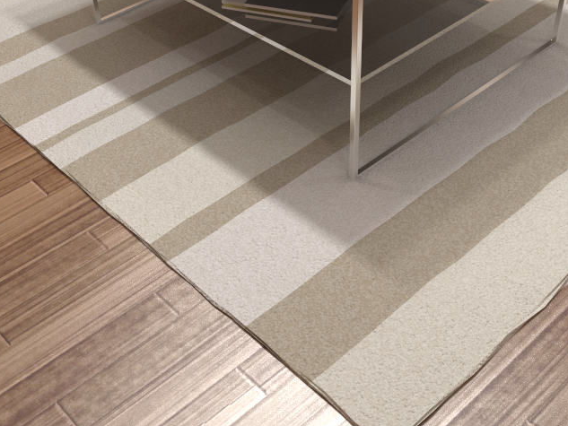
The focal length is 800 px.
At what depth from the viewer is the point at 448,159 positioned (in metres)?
1.91

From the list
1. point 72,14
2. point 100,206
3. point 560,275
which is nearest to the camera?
point 560,275

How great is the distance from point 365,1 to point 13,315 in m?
1.11

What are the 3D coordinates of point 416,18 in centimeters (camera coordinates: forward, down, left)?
(189, -47, -32)

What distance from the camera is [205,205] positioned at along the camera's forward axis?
1.82 metres

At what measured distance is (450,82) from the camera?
215 centimetres

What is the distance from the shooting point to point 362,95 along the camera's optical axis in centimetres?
213

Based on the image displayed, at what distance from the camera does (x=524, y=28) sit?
2.35m

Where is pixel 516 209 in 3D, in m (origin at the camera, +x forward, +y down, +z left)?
(1.78, -0.01, -0.51)

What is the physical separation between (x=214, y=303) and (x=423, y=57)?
104 cm

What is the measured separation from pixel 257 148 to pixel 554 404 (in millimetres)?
910

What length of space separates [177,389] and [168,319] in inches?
6.6

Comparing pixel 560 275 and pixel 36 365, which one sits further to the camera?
pixel 560 275

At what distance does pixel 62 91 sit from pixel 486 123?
1.15 m

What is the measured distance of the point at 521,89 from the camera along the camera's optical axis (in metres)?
2.12

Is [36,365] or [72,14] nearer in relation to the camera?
[36,365]

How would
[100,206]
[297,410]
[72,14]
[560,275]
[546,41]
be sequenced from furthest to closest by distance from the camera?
[72,14]
[546,41]
[100,206]
[560,275]
[297,410]

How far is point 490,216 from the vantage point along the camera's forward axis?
1.76 meters

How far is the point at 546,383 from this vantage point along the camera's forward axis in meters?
1.46

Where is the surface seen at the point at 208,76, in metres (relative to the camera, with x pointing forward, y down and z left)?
(2.22, -0.38, 0.21)

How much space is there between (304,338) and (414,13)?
0.86m

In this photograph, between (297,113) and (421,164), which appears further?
(297,113)

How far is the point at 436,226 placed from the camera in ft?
5.73
